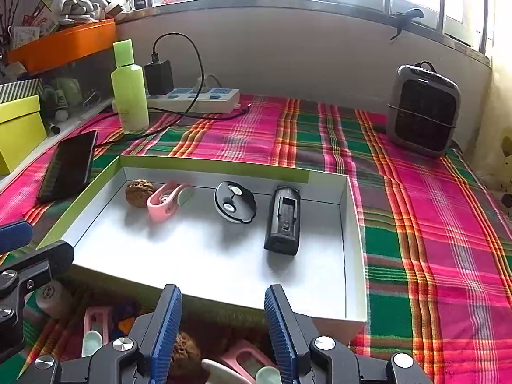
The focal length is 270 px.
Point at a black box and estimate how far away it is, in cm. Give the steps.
Location: (284, 220)
Edges: (269, 217), (300, 223)
Apparent size = sqrt((300 - 269)**2 + (223 - 217)**2) = 32 px
Real size ~ 2.5 cm
Distance from the camera = focal length * real size / apparent size = 270 * 2.5 / 32 = 21.1 cm
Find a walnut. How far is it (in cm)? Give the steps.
Location: (139, 192)
Edges: (130, 205), (145, 179)
Apparent size = sqrt((145 - 130)**2 + (205 - 179)**2) = 30 px
Real size ~ 2.9 cm
Distance from the camera = focal length * real size / apparent size = 270 * 2.9 / 30 = 26.1 cm
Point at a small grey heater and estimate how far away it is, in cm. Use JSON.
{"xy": [424, 109], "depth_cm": 28.5}
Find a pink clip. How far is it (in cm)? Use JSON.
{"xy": [166, 199], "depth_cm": 24.5}
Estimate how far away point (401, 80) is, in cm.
28.6
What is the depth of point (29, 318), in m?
0.177
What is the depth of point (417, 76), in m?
0.265
